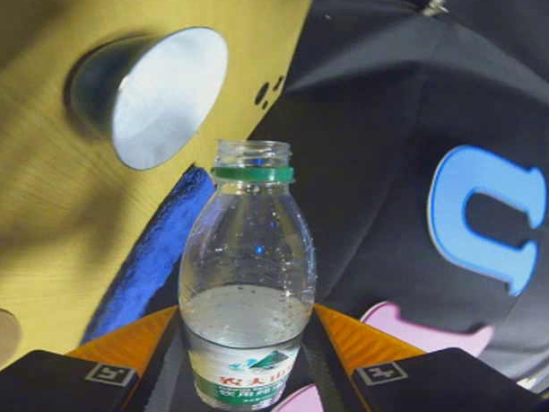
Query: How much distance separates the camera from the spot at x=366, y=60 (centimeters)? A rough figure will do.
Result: Its depth is about 63 centimeters.
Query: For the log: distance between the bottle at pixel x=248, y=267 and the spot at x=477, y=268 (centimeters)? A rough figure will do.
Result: Best guess: 51 centimeters.
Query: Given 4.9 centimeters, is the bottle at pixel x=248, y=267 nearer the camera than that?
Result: no
